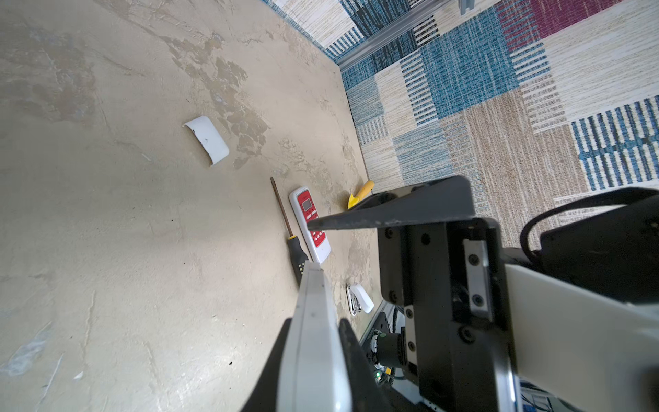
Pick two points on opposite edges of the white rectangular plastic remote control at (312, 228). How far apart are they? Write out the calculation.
True size ≈ 13.4 cm
Opposite edges: (297, 189), (324, 260)
Size in pixels = √((324 - 297)² + (260 - 189)²) = 76 px
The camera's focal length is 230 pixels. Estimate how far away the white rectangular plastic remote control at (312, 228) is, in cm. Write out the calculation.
Distance from the camera = focal length · true size / size in pixels = 230 · 13.4 / 76 = 40.6 cm
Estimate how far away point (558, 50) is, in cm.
54.7
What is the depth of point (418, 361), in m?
0.15
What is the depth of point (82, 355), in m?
0.17
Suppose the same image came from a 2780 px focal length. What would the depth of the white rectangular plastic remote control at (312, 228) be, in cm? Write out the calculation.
Distance from the camera = focal length · true size / size in pixels = 2780 · 13.4 / 76 = 490.2 cm
